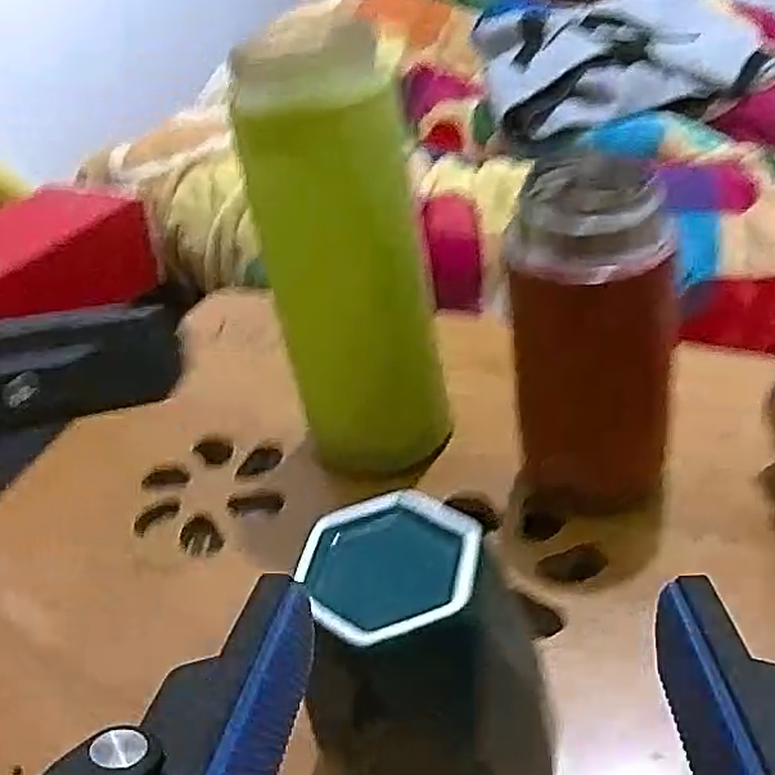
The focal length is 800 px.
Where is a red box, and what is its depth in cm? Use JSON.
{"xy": [68, 246], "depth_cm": 59.8}
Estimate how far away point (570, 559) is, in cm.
29.5
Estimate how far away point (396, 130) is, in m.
0.271
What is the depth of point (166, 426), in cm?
38.9
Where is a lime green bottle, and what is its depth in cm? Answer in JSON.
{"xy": [318, 125], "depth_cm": 24.9}
